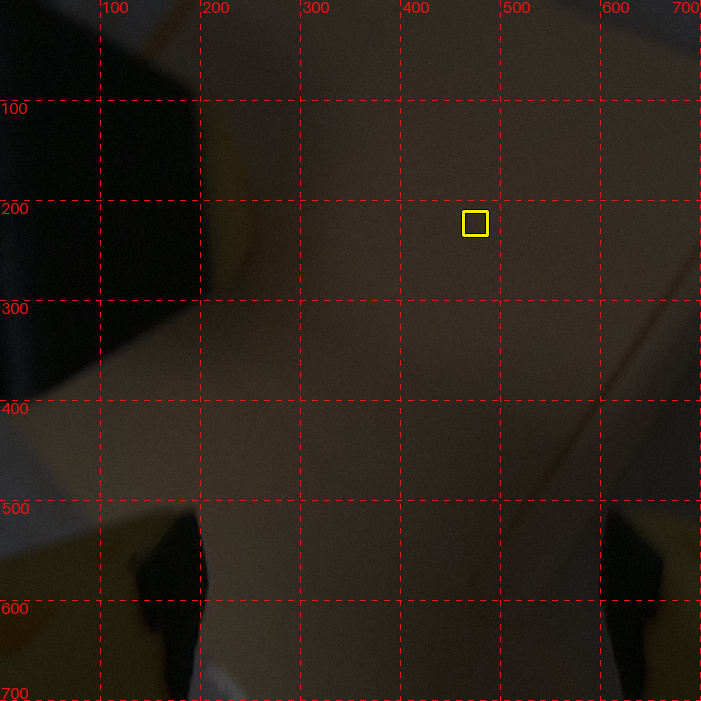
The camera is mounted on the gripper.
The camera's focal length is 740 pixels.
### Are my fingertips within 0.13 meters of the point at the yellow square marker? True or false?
True.

